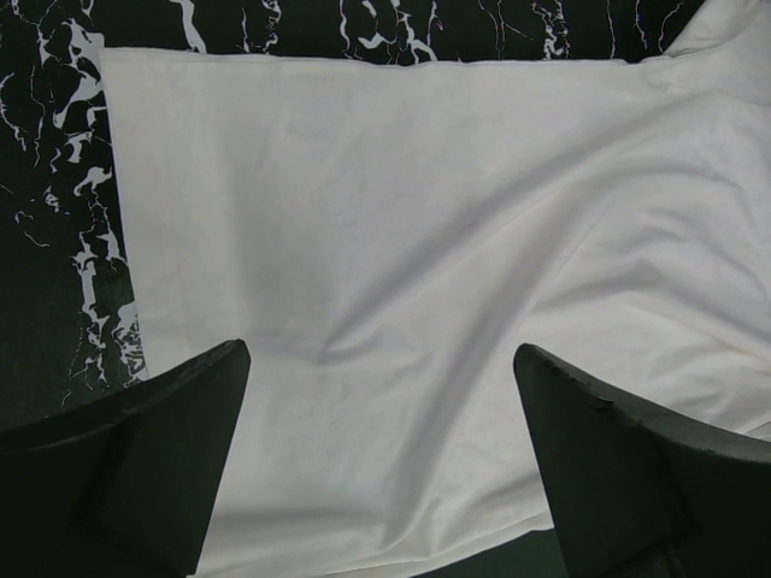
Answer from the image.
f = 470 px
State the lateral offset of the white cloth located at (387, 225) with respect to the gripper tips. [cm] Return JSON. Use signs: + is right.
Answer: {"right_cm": 0.1}
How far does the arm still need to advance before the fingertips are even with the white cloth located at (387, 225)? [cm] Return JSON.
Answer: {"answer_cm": 15.0}
